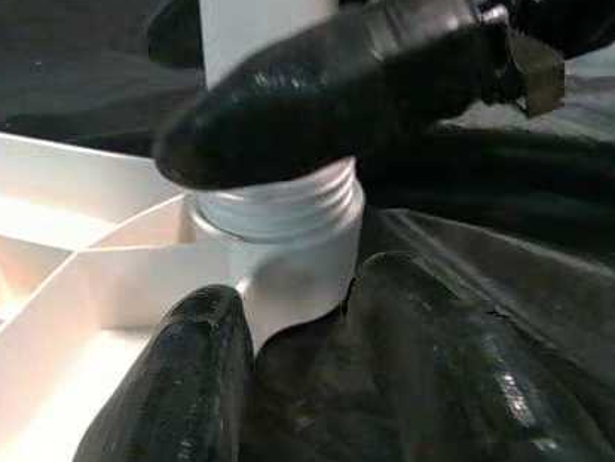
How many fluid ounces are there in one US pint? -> There are 16 US fluid ounces in one US pint.
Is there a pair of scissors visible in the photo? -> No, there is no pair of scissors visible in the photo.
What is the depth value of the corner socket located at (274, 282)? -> 0.157 m
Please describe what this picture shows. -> Black gripper fingers surround a white threaded cylindrical part seated in a rounded socket of a white plastic piece, with dark, glossy material in the background.
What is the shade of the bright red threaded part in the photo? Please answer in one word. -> White.
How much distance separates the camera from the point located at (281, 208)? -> 0.145 m
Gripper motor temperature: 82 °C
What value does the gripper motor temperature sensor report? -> 82 °C
